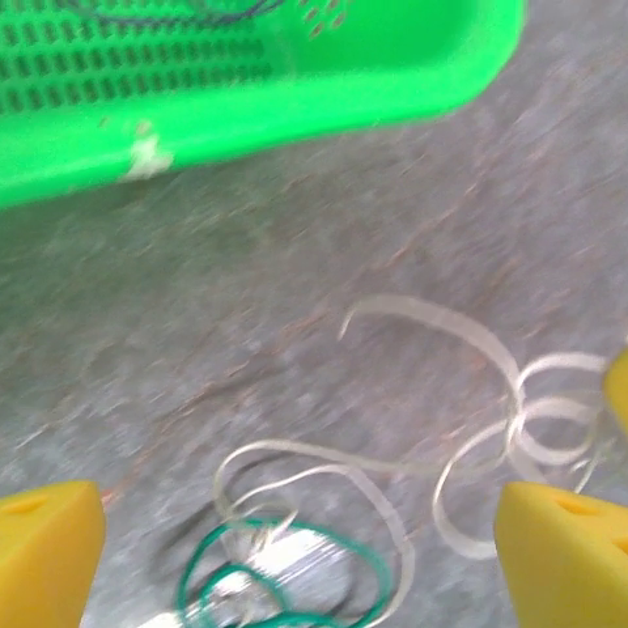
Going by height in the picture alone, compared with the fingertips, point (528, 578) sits lower.
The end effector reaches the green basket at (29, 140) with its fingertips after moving 5 cm left, 6 cm up and 2 cm forward.
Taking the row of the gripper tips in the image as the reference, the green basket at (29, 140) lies above it.
